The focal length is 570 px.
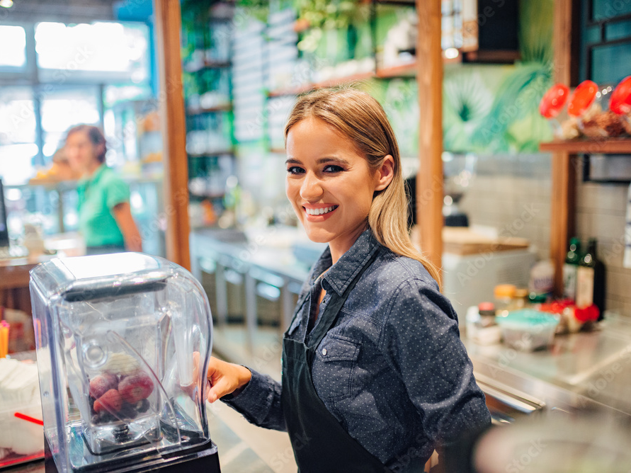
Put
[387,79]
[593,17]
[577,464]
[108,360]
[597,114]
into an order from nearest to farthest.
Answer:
[577,464] → [108,360] → [597,114] → [593,17] → [387,79]

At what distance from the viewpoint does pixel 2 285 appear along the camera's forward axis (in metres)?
2.06

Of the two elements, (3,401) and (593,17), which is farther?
(593,17)

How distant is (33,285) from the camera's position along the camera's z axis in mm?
1191

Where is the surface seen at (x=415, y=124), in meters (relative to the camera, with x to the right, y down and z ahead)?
(0.70, -0.79, 3.97)

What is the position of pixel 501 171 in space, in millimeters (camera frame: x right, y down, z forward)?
(1076, -380, 3272)

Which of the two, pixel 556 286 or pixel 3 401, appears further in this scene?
pixel 556 286

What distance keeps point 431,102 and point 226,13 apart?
14.0ft

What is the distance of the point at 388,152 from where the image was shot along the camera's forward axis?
1266 mm

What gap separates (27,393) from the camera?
1.45 meters

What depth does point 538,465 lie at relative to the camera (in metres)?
0.66

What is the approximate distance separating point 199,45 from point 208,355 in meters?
5.87

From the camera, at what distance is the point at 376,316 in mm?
1146

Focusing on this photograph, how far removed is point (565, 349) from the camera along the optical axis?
2.37m

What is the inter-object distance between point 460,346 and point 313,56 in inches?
171

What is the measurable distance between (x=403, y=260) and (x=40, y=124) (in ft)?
5.69

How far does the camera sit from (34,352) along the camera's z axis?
194 centimetres

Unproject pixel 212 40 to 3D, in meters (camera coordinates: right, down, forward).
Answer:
(-1.15, -2.20, 6.38)

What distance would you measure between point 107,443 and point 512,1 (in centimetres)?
303

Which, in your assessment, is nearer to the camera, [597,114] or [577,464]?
[577,464]

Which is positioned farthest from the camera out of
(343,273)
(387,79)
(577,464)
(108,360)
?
(387,79)

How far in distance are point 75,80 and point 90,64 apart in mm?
120

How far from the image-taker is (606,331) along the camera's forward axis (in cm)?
255
